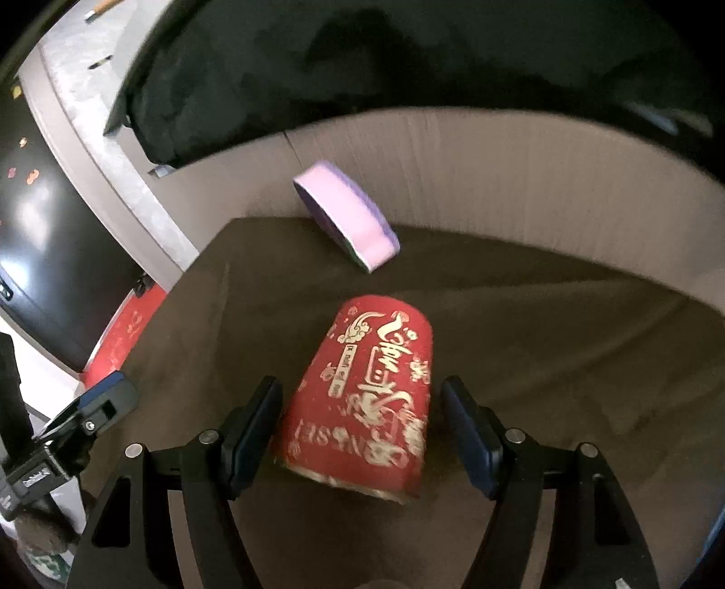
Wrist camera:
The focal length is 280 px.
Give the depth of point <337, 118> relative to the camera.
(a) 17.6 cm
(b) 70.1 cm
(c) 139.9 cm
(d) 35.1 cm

a

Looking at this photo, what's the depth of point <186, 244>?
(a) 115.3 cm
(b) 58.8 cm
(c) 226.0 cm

b

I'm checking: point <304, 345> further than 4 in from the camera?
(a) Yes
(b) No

a

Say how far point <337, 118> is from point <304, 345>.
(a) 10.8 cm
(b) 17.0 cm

b

